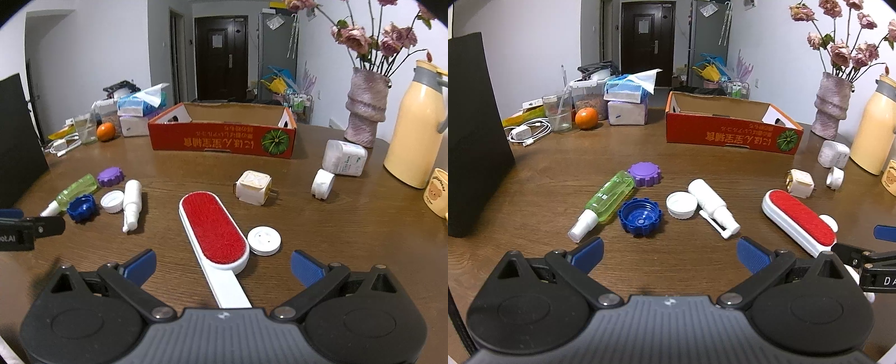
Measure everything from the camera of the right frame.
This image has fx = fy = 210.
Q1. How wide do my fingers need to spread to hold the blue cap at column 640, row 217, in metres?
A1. 0.053 metres

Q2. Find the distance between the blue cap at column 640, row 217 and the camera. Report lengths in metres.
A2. 0.271 metres

